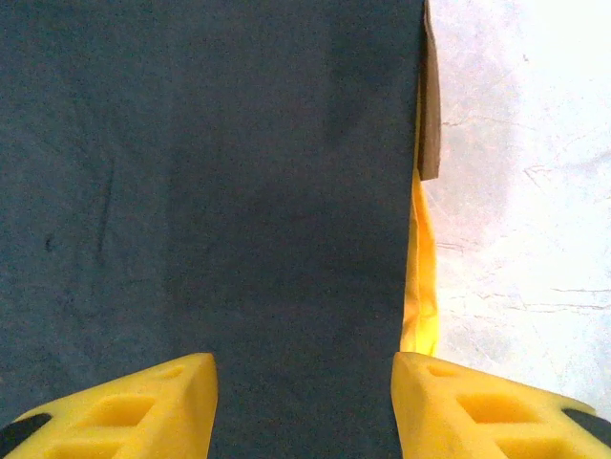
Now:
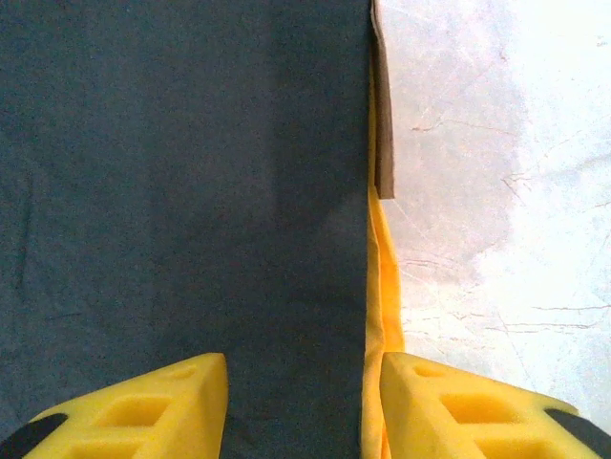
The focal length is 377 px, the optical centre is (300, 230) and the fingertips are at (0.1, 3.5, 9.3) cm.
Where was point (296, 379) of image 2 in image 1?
[339, 344]
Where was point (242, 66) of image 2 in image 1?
[305, 62]
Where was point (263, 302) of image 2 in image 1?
[312, 272]
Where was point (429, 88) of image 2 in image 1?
[458, 86]
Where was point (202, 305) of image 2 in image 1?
[258, 274]
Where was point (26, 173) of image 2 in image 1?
[110, 154]
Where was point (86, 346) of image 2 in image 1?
[154, 309]
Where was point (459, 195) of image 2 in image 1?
[484, 184]
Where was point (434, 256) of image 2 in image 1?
[461, 240]
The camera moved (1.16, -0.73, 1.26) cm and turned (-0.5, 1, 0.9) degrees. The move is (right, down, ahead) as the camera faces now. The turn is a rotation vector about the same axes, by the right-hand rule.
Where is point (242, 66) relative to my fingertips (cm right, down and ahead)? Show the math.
Same point in image 1: (305, 62)
Lens distortion: small
Without the rotation = (305, 62) rotated by (0.5, -1, -0.9) degrees = (296, 58)
Parallax in x = 296 - 242 = 54 px
Pixels from centre = 296 - 300 = -4 px
Depth = (focal length × move right - pixels from centre × move ahead) / parallax = (377 × 1.16 - (-4) × 1.26) / 54 = (437.32 - (-5.04)) / 54 = 442.36 / 54 = 8.2 cm
Right of the camera = (x - centre x) × depth / focal length = (242 - 300) × 8.2 / 377 = -1.3 cm
Down from the camera = (y - centre y) × depth / focal length = (66 - 230) × 8.2 / 377 = -3.6 cm
Offset = (right, down, depth) - fingertips = (-1.3, -3.6, 8.2) - (0.1, 3.5, 9.3) = (-1.4, -7.1, -1.1) cm
Would closing now pinch that exact spot? no
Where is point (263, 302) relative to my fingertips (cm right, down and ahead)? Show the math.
Same point in image 1: (312, 272)
Lens distortion: small
Without the rotation = (312, 272) rotated by (0.5, -1, -0.9) degrees = (306, 269)
Parallax in x = 306 - 263 = 43 px
Pixels from centre = 306 - 300 = 6 px
Depth = (focal length × move right - pixels from centre × move ahead) / parallax = (377 × 1.16 - 6 × 1.26) / 43 = (437.32 - 7.56) / 43 = 429.76 / 43 = 10.0 cm
Right of the camera = (x - centre x) × depth / focal length = (263 - 300) × 10.0 / 377 = -1.0 cm
Down from the camera = (y - centre y) × depth / focal length = (302 - 230) × 10.0 / 377 = 1.9 cm
Offset = (right, down, depth) - fingertips = (-1.0, 1.9, 10.0) - (0.1, 3.5, 9.3) = (-1.1, -1.6, 0.7) cm
Would closing now pinch that exact spot? maybe
